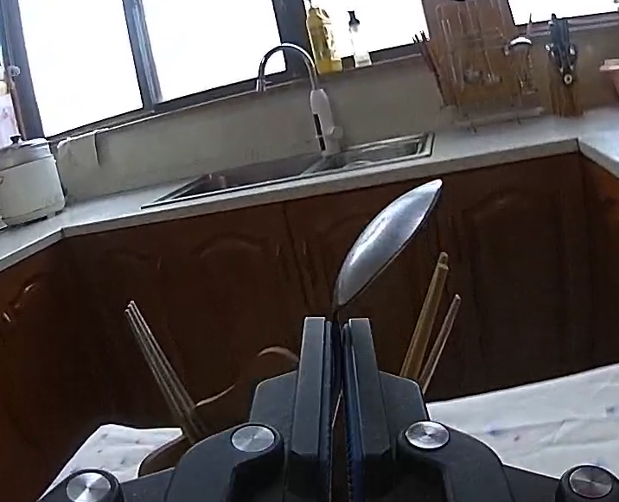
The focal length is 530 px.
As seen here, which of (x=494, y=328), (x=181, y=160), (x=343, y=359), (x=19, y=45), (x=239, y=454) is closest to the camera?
(x=239, y=454)

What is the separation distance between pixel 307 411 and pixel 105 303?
1.555 meters

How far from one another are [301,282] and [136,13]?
1380mm

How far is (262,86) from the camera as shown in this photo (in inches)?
67.86

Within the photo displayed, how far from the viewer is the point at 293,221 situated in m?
1.280

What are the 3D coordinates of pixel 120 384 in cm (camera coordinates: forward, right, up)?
(162.5, -61.2, -44.2)

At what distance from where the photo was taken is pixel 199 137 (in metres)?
1.872

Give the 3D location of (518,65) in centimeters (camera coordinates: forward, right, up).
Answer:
(136.8, 59.6, 52.0)

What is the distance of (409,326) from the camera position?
1314mm

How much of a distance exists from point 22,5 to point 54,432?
1899 mm

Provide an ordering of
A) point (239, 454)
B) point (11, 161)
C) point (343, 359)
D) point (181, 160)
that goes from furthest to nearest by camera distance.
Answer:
point (181, 160)
point (11, 161)
point (343, 359)
point (239, 454)

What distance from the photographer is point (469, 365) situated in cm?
131.6

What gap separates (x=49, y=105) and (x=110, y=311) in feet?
3.977

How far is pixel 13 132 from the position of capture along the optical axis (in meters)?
2.099

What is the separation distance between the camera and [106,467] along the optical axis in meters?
0.500

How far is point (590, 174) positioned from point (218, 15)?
58.86 inches

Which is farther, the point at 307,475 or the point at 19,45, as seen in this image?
the point at 19,45

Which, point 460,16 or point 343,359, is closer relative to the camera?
point 343,359

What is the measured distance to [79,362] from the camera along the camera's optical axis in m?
1.482

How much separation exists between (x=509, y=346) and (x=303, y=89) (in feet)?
3.444

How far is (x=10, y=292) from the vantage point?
125.6cm

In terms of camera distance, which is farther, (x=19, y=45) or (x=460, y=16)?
(x=19, y=45)

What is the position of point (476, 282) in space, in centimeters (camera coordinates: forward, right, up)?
(123.2, 39.8, -7.9)
